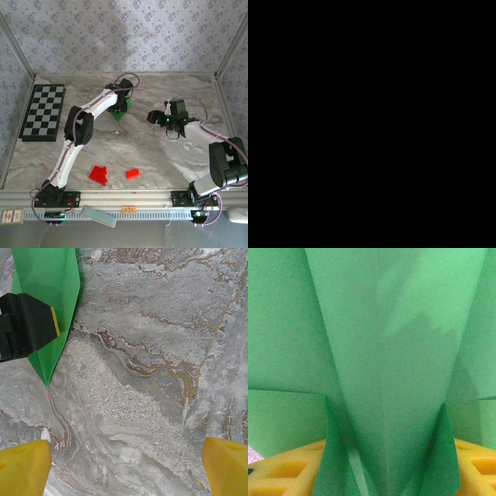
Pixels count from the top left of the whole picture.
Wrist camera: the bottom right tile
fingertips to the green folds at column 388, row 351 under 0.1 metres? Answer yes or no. Yes.
